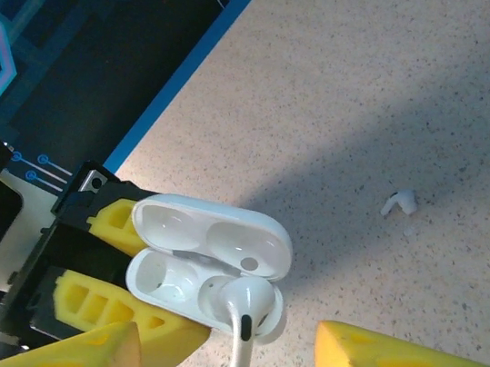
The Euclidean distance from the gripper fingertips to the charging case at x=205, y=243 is 0.04m.
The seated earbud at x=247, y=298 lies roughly 0.02m from the fingertips.
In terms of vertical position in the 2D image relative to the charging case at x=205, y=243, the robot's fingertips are further down.
